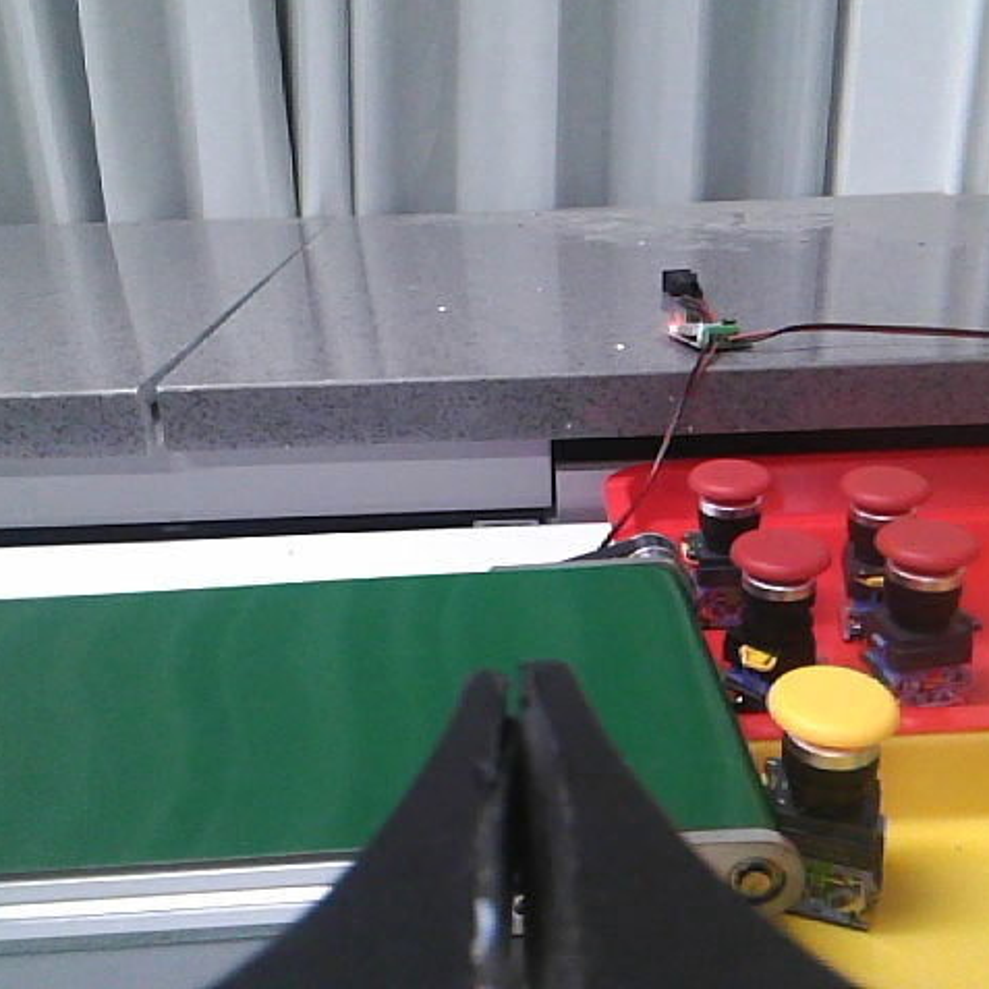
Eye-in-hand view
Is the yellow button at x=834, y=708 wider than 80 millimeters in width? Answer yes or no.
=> no
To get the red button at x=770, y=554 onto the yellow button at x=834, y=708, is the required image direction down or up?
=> down
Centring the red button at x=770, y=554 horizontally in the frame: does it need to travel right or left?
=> left
